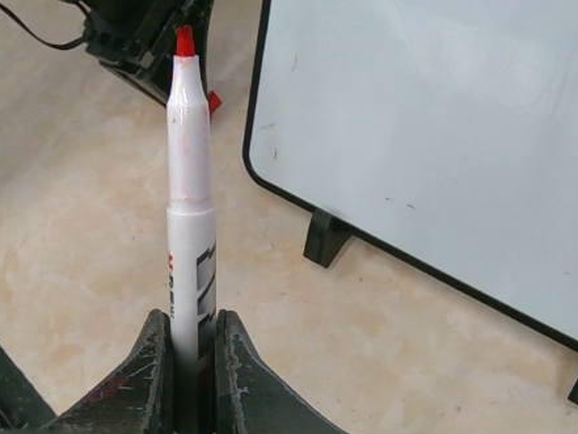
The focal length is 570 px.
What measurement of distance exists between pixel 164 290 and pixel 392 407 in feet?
0.529

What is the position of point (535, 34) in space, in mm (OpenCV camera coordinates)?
(101, -75, 253)

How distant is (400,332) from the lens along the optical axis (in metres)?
0.331

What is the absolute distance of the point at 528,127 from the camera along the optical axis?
10.47 inches

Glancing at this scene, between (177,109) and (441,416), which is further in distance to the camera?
(441,416)

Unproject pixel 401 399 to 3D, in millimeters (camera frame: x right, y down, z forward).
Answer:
(60, 99, 311)

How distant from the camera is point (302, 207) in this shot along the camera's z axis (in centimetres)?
38.7

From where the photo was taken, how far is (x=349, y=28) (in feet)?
0.995

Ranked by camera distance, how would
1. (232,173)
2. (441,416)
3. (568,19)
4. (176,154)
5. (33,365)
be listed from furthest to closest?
(232,173), (33,365), (441,416), (568,19), (176,154)

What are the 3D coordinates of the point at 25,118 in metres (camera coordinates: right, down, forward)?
(-0.239, -0.090, 0.492)

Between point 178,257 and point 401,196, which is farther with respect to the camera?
point 401,196

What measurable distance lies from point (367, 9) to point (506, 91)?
0.079 metres

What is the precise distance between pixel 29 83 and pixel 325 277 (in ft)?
1.163

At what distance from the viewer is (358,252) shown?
36.2 centimetres

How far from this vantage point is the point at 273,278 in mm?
363

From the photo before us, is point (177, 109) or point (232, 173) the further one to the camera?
point (232, 173)

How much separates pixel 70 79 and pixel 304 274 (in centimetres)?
30.7

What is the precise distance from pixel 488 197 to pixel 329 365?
0.125m

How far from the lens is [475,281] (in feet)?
0.997

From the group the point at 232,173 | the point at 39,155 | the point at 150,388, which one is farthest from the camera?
the point at 39,155

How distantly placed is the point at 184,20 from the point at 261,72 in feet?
0.235

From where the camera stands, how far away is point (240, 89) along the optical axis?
45.8 centimetres

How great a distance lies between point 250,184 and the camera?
406mm
